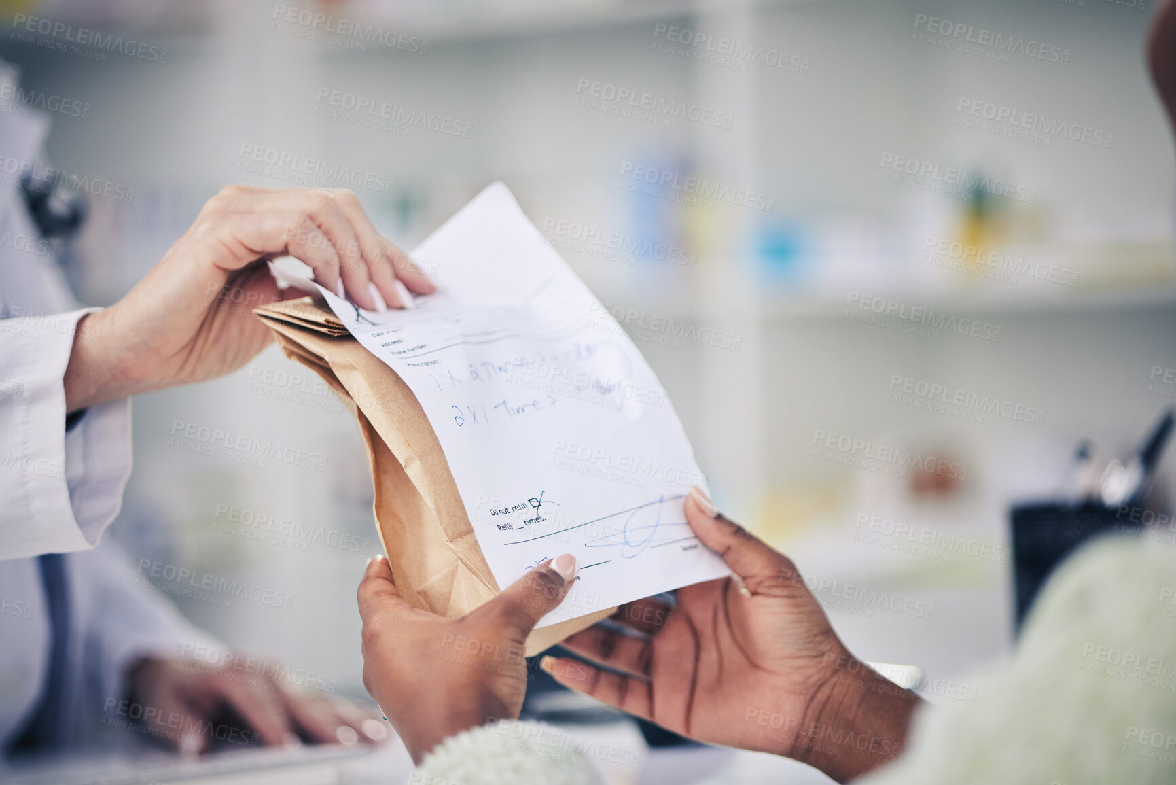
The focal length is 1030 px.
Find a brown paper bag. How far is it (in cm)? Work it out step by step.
Location: (402, 469)
Edge pixels: (297, 300), (529, 653)
Span in the image = sqrt((529 - 297)^2 + (653 - 300)^2) = 422 px
Physical span: about 17.8 cm
Distance from the camera = focal length * physical span / span in the image = 1030 * 17.8 / 422 = 43.4 cm
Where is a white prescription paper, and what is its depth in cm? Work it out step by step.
Location: (542, 412)
Edge pixels: (433, 236), (655, 592)
Span in the image = sqrt((655 - 433)^2 + (592 - 236)^2) = 420 px
Physical span: about 18.9 cm
Distance from the camera = focal length * physical span / span in the image = 1030 * 18.9 / 420 = 46.4 cm
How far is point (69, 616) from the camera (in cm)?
66.9
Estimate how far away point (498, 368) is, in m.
0.461
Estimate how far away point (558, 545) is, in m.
0.434
